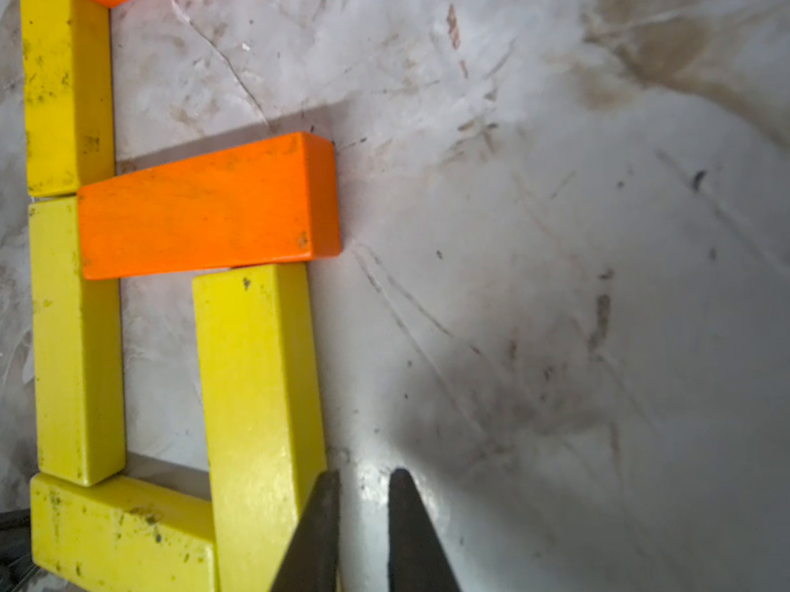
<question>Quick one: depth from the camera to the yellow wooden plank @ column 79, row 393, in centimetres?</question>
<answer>approx. 14.3 centimetres</answer>
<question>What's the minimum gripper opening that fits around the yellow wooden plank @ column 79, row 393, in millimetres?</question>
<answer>approx. 31 millimetres</answer>
